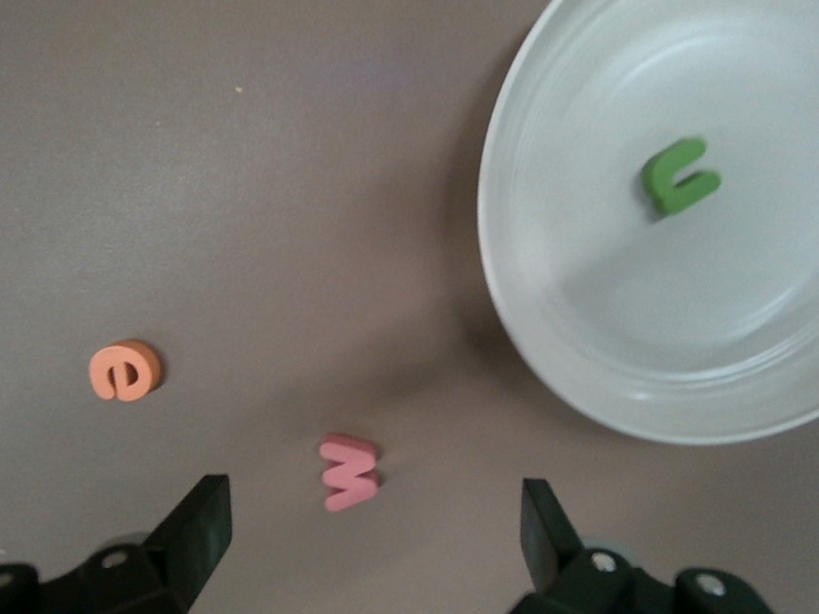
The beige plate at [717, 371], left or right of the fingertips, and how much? right: 14.5 cm
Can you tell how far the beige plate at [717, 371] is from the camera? approx. 21.6 cm
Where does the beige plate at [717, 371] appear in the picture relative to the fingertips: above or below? above
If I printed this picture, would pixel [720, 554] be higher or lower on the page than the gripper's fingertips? lower
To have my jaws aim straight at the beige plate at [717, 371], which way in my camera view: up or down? up
